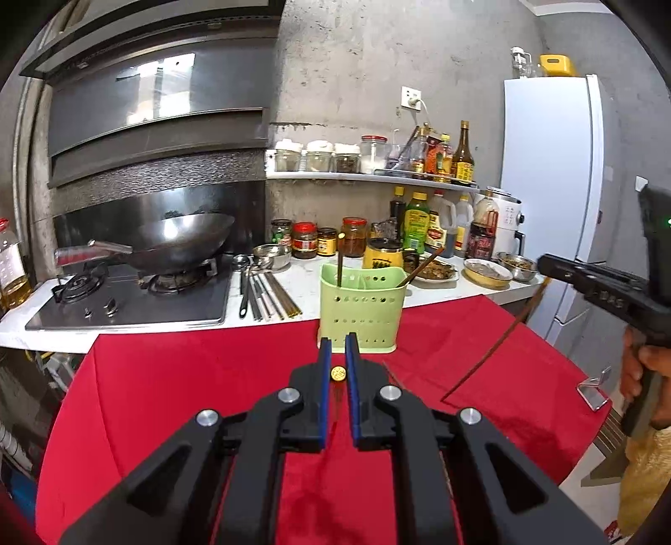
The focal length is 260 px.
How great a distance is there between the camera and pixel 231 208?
2.568 ft

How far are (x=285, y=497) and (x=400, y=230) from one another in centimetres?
91.0

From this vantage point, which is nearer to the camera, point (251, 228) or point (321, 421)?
point (321, 421)

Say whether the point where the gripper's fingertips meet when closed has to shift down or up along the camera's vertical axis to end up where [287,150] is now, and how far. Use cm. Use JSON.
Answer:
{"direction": "up", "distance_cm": 41.4}

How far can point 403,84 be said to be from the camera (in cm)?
73.7

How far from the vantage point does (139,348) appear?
1.247 ft

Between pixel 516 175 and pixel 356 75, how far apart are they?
83.4 cm

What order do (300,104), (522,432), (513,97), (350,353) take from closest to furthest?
(350,353), (522,432), (300,104), (513,97)

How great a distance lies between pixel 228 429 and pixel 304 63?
3.156 feet

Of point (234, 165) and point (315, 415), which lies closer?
point (315, 415)

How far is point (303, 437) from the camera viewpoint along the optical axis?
64 millimetres

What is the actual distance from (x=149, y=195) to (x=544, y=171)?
60.32 inches

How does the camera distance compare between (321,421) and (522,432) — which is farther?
(522,432)

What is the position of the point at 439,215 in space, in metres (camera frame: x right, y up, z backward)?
(0.412, 0.265, -0.935)

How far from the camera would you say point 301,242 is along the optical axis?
0.84 m

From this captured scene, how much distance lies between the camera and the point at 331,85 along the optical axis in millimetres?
690

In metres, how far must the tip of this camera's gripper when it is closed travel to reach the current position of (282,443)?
0.07

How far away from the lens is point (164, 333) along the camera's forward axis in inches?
17.01

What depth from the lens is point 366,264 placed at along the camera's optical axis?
61.2 centimetres

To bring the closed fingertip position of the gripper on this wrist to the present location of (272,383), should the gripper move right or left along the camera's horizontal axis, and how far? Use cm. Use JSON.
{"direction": "left", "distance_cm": 9.4}

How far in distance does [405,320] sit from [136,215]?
90.7cm

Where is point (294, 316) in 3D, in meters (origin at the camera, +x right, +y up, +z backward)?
(-0.085, -0.072, -0.540)

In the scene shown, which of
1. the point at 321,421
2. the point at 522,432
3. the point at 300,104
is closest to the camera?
the point at 321,421

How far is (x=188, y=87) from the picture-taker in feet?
1.70

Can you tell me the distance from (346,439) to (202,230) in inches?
27.41

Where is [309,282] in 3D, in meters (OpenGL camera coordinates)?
(-0.070, 0.000, -0.700)

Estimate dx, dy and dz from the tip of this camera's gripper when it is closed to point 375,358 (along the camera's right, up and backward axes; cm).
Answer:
(7.0, -9.6, -30.0)
